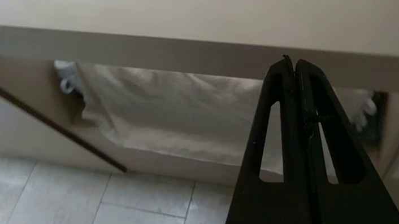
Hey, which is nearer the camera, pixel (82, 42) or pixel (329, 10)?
pixel (329, 10)
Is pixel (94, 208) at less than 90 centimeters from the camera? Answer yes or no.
No.
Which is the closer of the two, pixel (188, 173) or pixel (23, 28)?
pixel (23, 28)
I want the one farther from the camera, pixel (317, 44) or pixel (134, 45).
pixel (134, 45)
